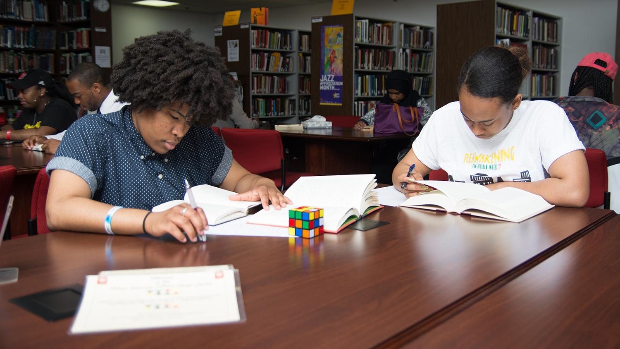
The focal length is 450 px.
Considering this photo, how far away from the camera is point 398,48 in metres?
6.64

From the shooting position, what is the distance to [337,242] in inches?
40.4

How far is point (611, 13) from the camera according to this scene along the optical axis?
5930 millimetres

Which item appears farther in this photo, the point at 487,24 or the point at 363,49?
the point at 363,49

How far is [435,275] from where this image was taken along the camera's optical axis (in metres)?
0.82

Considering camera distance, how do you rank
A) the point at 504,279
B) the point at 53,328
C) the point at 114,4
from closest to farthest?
the point at 53,328
the point at 504,279
the point at 114,4

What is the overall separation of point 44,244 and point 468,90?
1.25m

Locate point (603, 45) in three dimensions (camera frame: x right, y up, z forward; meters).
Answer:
(3.97, 1.74, 6.07)

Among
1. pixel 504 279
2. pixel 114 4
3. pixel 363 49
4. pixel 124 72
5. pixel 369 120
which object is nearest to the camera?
pixel 504 279

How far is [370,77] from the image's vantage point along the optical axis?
6.50 metres

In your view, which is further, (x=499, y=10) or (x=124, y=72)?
(x=499, y=10)

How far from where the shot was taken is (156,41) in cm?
126

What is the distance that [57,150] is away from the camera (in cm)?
119

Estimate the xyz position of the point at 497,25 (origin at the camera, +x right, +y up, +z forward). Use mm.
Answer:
(2240, 1780, 5375)

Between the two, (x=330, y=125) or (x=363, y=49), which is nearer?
(x=330, y=125)

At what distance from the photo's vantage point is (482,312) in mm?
676

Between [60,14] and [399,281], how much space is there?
283 inches

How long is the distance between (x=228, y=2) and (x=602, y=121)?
26.8ft

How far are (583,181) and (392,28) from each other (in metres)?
5.57

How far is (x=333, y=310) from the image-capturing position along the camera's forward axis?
2.20ft

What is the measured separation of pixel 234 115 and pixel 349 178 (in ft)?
9.82

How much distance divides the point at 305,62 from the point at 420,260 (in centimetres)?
713

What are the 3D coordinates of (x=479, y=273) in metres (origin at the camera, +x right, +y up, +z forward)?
(0.31, -0.18, 0.83)
